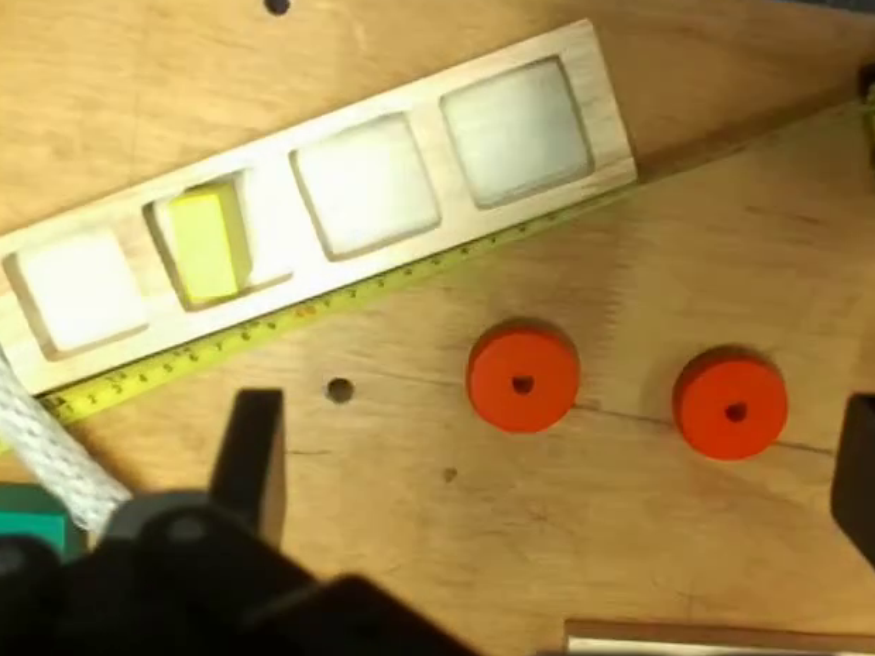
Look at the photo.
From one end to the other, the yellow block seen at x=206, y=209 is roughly 1.4 inches.
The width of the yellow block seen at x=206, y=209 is 0.9 inches.
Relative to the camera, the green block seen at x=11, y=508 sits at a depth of 13.7 inches.
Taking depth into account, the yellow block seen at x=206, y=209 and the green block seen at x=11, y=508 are 4.9 inches apart.
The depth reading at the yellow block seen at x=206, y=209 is 12.3 inches.
